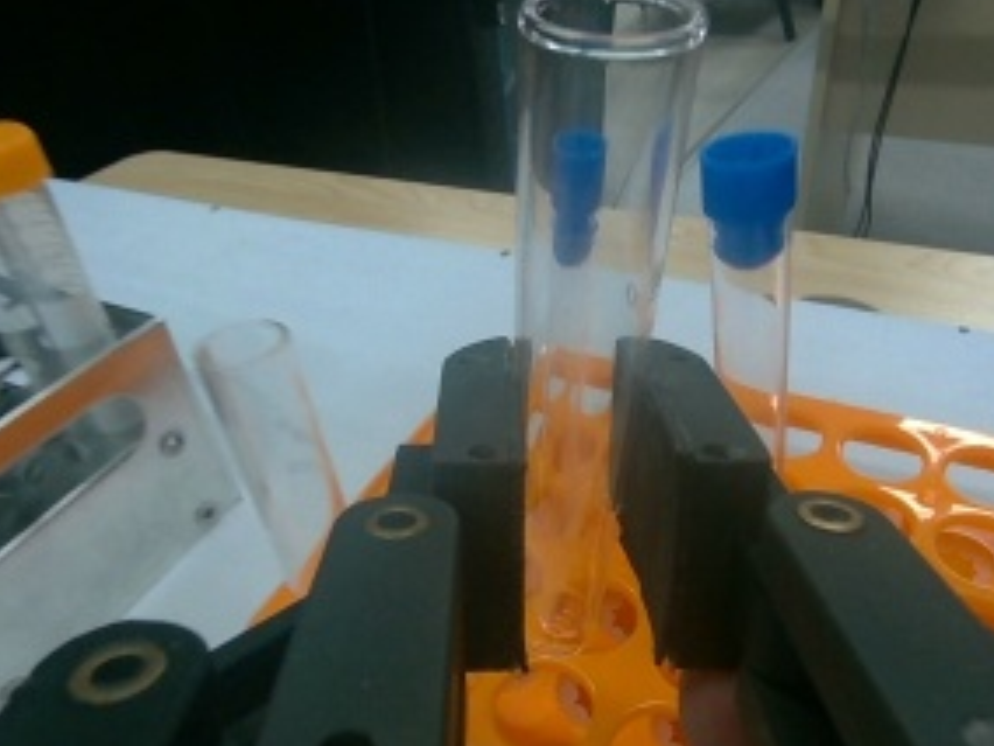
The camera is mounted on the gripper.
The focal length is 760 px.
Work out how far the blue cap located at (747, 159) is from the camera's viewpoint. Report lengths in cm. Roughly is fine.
12cm
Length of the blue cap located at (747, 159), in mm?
22mm
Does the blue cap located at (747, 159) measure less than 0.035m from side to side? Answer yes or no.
yes
